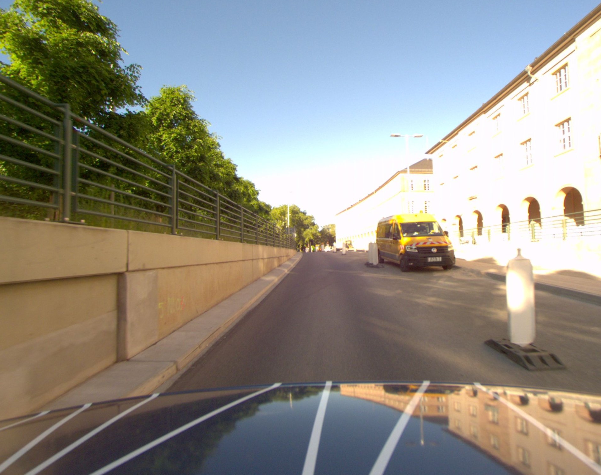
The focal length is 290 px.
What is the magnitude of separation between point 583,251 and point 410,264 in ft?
26.0

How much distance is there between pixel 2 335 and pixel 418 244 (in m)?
10.8

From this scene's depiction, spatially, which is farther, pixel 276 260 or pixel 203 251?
pixel 276 260

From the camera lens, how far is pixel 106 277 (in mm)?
3403

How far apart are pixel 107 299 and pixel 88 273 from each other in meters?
0.49

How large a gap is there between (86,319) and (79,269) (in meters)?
0.58

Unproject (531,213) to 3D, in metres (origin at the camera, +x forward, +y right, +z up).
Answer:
(23.91, 20.89, 2.20)

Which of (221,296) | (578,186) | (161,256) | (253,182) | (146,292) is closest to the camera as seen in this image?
(146,292)

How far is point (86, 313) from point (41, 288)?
26.5 inches

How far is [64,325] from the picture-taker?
119 inches

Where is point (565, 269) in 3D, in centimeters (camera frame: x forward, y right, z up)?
(1136, 1152, -140)

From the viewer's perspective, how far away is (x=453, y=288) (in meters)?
7.97

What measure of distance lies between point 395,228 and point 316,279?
4.25 m

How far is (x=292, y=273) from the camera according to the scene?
44.8 feet

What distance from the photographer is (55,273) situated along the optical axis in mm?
2816

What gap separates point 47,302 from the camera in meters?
2.86

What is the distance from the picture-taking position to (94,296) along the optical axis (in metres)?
3.37

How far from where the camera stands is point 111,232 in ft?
14.8

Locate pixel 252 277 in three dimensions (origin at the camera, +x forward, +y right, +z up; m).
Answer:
(9.55, -1.46, -1.30)

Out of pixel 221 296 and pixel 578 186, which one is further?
pixel 578 186

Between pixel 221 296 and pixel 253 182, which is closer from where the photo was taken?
pixel 221 296

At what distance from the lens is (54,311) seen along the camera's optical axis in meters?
2.91

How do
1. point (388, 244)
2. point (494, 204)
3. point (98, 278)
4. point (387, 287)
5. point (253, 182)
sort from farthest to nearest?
point (253, 182) > point (494, 204) > point (388, 244) > point (387, 287) > point (98, 278)
